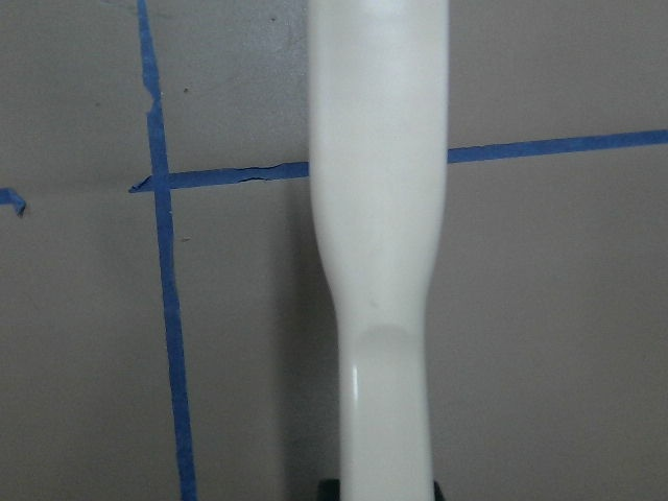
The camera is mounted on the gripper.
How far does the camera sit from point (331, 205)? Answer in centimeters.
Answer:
Around 16.8 centimeters.
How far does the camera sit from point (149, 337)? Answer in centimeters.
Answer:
Around 30.1 centimeters.
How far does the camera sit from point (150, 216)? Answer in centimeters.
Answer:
Around 30.5 centimeters.
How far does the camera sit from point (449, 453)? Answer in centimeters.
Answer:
Around 31.7 centimeters.
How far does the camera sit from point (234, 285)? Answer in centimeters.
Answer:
Around 30.9 centimeters.
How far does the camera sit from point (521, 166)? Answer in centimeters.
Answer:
Around 33.4 centimeters.
